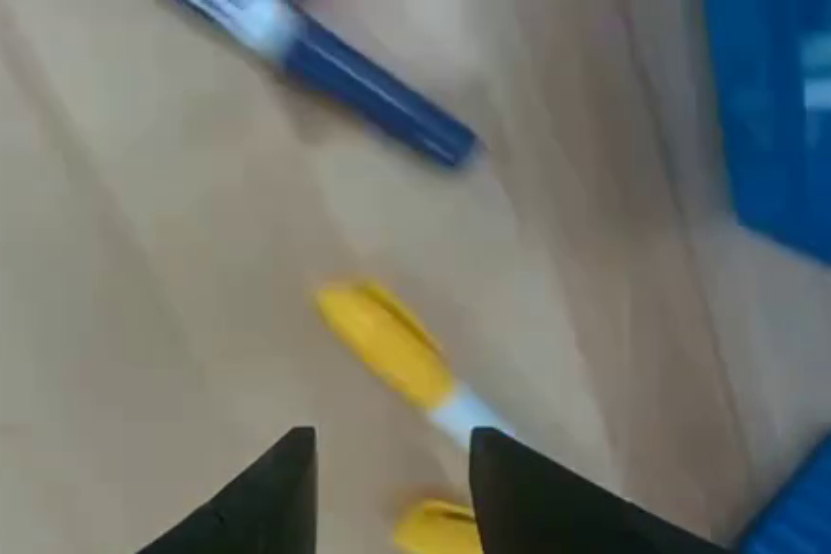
The distance from the fingertips to the blue tray at pixel [826, 63] is ten centimetres.
